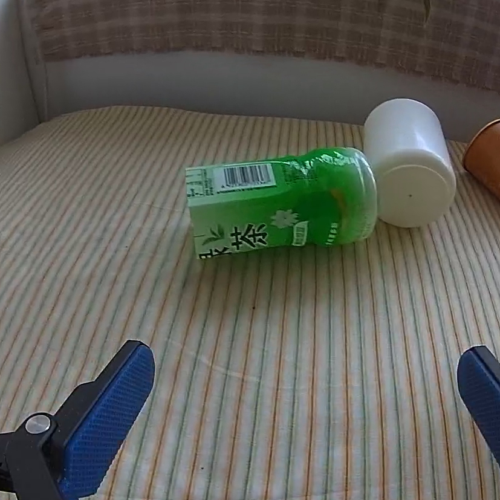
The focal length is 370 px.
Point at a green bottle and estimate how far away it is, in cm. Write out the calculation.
Position in the image: (316, 196)
Opposite edges: (190, 215), (375, 190)
Span in pixels = sqrt((375 - 190)^2 + (215 - 190)^2) = 187 px
Actual span ≈ 11.1 cm
Depth = focal length * actual span / span in pixels = 370 * 11.1 / 187 = 22.0 cm
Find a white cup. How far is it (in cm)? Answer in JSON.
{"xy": [407, 153], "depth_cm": 24.5}
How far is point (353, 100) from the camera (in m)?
0.432
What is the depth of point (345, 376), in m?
0.196
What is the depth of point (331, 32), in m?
0.375
